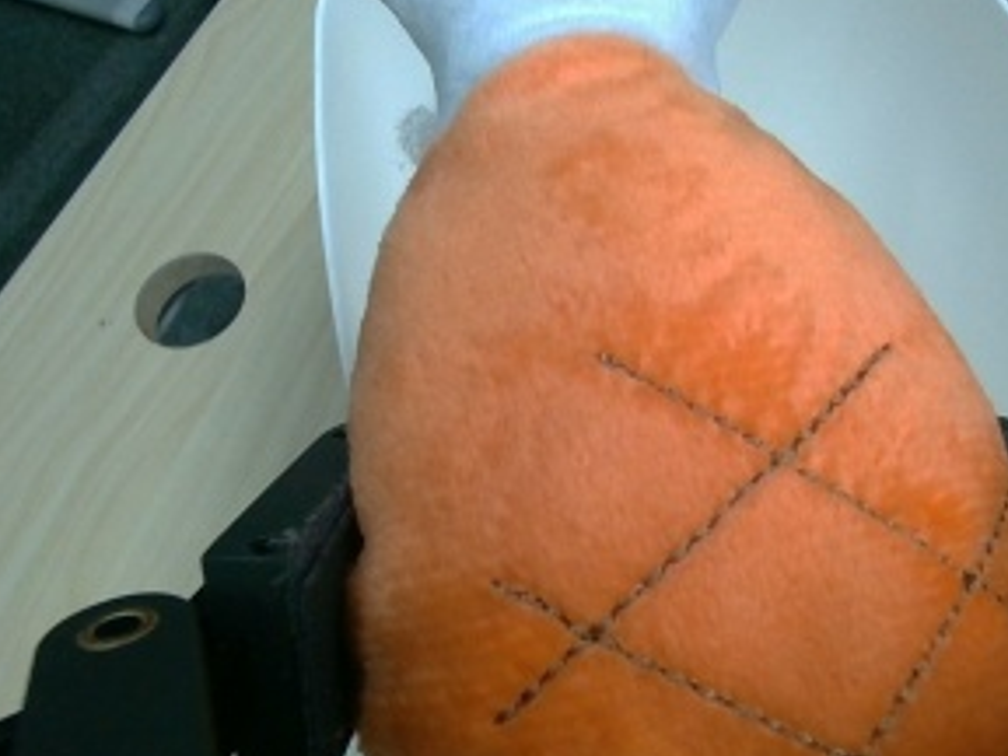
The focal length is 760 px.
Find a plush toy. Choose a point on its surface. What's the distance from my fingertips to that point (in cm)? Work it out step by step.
Where the fingertips would meet: at (681, 460), depth ~ 11.4 cm
Plush toy: at (701, 593), depth ~ 6.4 cm
Forward = object depth - fingertip depth = 6.4 - 11.4 = -5.0 cm
Right of the fingertips ~ -0.2 cm
Down from the fingertips ~ 0.8 cm
Total distance = sqrt(forward**2 + right**2 + down**2) = sqrt((-5.0)**2 + (-0.2)**2 + 0.8**2) = 5.1 cm
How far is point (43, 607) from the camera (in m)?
0.290
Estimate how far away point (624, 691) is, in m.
0.062
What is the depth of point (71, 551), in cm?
29.7
